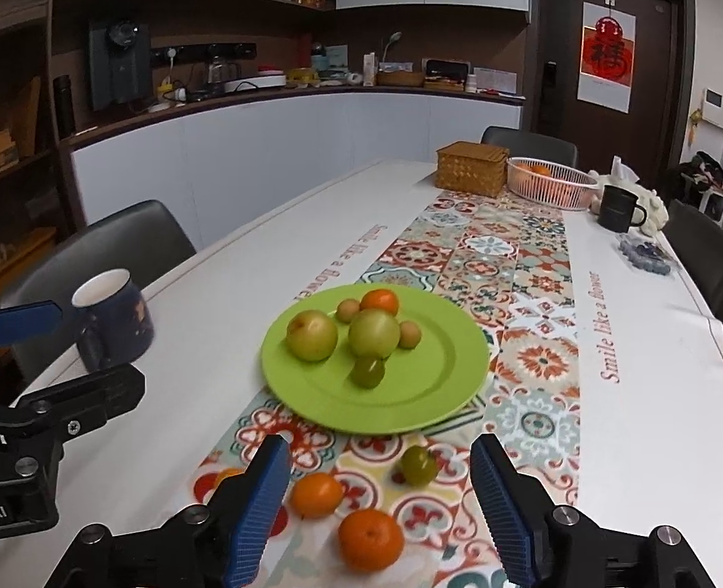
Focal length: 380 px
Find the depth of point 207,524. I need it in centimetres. Point 207,524 sits about 6.8 centimetres away.
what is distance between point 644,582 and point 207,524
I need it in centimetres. Roughly 9.9 centimetres.
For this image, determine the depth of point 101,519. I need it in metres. Approximately 0.209 metres.
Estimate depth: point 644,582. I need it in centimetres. 4.5 centimetres, roughly.
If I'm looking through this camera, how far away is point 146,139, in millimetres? It's roughly 909 millimetres from the lens.
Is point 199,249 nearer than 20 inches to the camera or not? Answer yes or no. no
